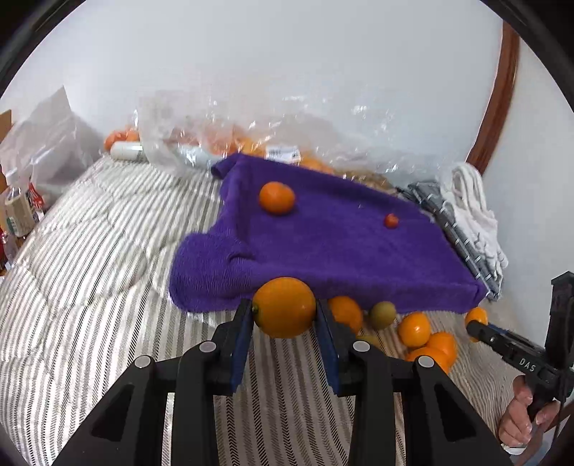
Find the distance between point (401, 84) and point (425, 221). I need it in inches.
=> Approximately 13.4 inches
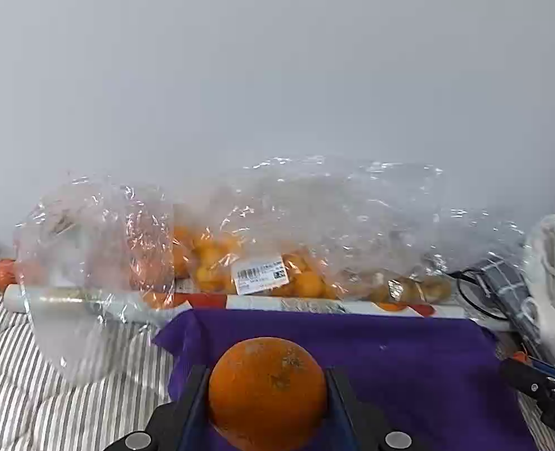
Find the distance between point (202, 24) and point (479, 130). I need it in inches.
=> Approximately 15.8 inches
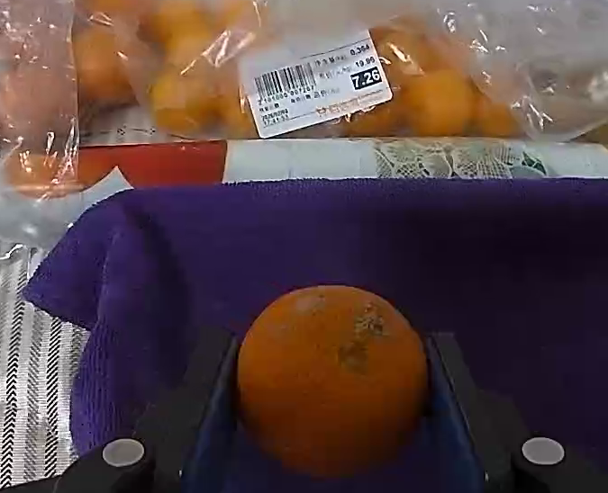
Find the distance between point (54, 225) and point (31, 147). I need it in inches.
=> Approximately 1.1 inches
